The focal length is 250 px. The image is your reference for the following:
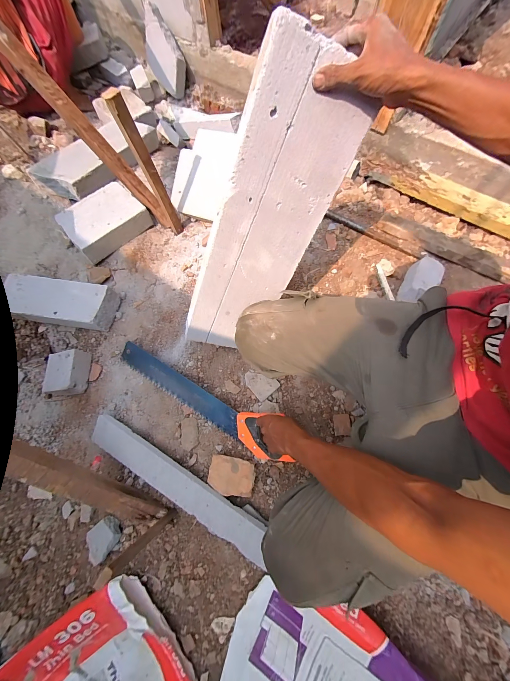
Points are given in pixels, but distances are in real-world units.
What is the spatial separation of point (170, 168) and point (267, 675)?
1.568 m

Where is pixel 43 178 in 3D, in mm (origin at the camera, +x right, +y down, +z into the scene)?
(-758, -581, 887)

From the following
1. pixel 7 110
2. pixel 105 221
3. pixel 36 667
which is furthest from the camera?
pixel 7 110

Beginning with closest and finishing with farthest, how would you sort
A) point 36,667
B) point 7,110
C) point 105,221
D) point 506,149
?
point 506,149, point 36,667, point 105,221, point 7,110

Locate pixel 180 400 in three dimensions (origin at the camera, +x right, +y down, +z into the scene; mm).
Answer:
(-210, 167, 693)

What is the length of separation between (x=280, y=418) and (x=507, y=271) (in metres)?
0.891

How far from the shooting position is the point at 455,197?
0.898 metres

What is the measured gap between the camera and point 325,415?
0.681 m

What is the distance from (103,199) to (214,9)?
1.070 metres

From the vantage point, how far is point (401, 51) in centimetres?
32.1

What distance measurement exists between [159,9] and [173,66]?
19.4 cm

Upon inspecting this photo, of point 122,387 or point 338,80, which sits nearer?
point 338,80

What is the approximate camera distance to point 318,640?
49.5 centimetres

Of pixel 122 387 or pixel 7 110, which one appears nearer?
pixel 122 387

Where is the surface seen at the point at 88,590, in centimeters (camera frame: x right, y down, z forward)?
(-37.7, 56.4, 56.0)

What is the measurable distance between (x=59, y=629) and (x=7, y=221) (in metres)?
1.244

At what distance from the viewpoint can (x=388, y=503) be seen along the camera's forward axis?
0.865 feet

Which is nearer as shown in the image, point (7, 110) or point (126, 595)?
point (126, 595)

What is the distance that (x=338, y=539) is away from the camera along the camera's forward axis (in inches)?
13.31

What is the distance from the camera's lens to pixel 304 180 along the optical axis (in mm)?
449

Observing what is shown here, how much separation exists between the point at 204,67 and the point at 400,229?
131.6cm

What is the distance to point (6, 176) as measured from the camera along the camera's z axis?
3.316ft

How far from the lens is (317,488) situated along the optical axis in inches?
15.90
